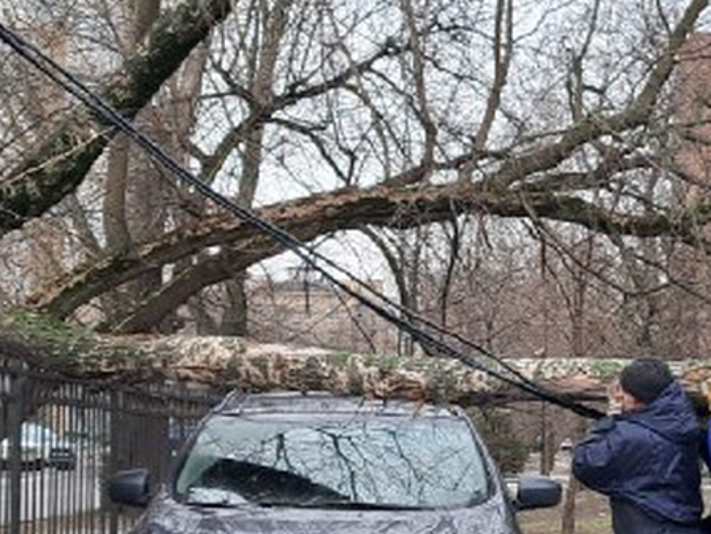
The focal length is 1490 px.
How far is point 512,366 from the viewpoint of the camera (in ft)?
24.3

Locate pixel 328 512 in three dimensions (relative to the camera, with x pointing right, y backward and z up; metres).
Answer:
(-0.11, -6.23, -1.03)

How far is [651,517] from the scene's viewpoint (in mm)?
5837

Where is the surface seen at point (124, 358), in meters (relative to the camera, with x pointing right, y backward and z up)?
(-1.25, -8.07, -0.50)

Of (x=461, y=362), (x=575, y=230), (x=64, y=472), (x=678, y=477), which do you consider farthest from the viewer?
(x=575, y=230)

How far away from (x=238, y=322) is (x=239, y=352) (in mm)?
12289

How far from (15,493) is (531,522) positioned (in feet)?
44.0

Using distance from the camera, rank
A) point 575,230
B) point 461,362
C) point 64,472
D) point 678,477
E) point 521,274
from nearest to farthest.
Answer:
point 678,477
point 461,362
point 64,472
point 575,230
point 521,274

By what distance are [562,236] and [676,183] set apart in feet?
5.28

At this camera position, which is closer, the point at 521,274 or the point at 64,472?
the point at 64,472

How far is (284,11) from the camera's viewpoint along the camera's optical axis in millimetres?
15697

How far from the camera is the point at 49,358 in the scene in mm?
8172

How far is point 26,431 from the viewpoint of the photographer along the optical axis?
400 inches

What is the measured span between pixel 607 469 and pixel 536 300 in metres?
13.5

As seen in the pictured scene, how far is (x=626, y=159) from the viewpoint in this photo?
1158 centimetres

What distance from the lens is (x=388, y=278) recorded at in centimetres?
1787

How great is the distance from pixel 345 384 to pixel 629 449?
2085 mm

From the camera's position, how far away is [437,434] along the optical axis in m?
7.27

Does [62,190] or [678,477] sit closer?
[678,477]

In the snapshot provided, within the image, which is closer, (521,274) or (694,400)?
(694,400)

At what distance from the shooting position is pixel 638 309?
15249 mm

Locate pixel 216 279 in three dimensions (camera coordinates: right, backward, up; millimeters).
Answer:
(-1351, -14485, -124)

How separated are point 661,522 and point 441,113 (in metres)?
7.99
